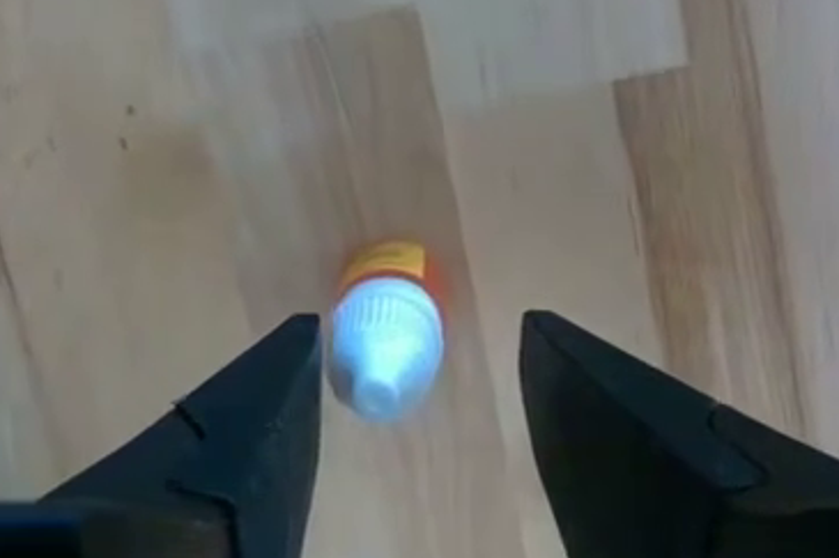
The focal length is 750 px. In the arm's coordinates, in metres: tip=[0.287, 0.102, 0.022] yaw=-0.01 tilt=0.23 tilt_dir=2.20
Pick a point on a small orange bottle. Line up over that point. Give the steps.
Small orange bottle: at (385, 334)
Going straight down, the gripper lands at: (437, 351)
Error right in the image ≈ -0.007 m
Error up in the image ≈ 0.004 m
Image right, in the arm's axes = (cos(yaw), sin(yaw)) = (cos(-0.01), sin(-0.01)) = (1.000, -0.010)
Image up, in the arm's axes = (-sin(yaw), cos(yaw)) = (0.010, 1.000)
Move = error right × image right + error up × image up = -0.007 × (1.000, -0.010) + 0.004 × (0.010, 1.000) = (-0.007, 0.004) m
Goal = tip + move = (0.287, 0.102) + (-0.007, 0.004) = (0.280, 0.106) m
Distance to move = √((-0.007)² + 0.004²) = 0.008 m
Lined up already (within 0.02 m)? 0.008 < 0.02, so yes
